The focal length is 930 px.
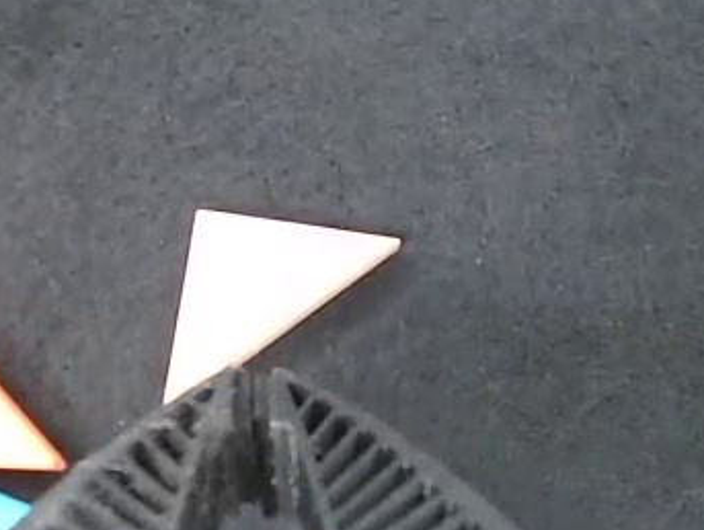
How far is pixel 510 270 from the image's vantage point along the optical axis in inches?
6.49

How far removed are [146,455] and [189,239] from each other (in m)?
0.060

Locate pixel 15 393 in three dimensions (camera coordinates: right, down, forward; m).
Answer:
(-0.057, 0.022, 0.156)

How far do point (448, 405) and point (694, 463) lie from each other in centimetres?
4.2

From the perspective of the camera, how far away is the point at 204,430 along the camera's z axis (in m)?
0.115

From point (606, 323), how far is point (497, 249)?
2.3 centimetres

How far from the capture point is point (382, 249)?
6.24 inches

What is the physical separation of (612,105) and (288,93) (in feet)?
0.195

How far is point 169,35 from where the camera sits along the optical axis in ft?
0.565

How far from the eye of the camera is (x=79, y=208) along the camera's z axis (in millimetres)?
164

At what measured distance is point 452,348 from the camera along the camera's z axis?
16.1 centimetres

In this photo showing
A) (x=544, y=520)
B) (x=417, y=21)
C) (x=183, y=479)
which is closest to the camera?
(x=183, y=479)

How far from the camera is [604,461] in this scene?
158 mm

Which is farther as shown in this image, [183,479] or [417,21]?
[417,21]

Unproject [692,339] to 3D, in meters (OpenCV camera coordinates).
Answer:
(0.059, 0.013, 0.163)

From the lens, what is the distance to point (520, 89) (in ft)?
0.567

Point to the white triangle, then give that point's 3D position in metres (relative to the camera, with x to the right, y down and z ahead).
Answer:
(263, 286), at (-0.015, 0.004, 0.155)

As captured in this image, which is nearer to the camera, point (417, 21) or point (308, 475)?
point (308, 475)
